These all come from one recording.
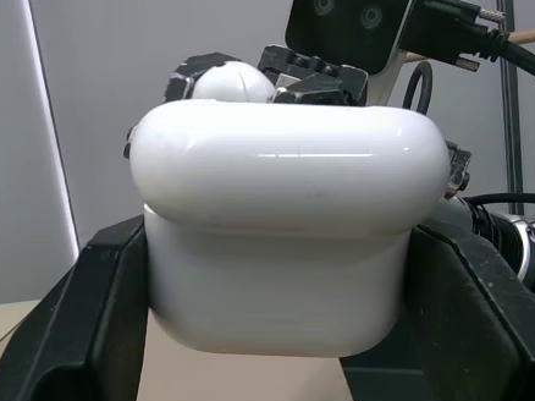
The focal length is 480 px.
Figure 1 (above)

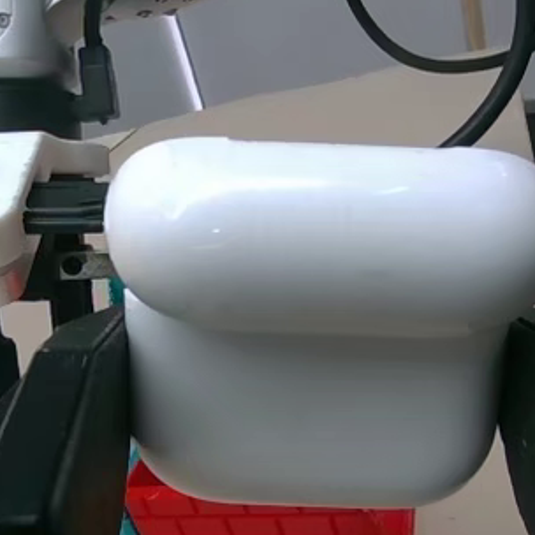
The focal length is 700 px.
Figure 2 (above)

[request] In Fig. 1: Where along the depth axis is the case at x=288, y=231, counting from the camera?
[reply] 7.9 centimeters
